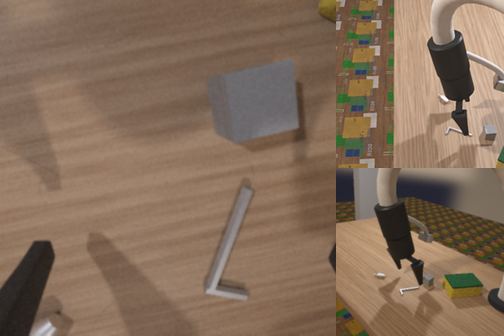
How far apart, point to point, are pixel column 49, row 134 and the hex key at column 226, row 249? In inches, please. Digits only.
3.8

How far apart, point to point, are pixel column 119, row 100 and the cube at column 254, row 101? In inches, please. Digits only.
2.1

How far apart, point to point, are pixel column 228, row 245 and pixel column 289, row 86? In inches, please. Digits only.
3.0

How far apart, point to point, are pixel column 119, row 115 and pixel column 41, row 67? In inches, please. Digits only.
1.4

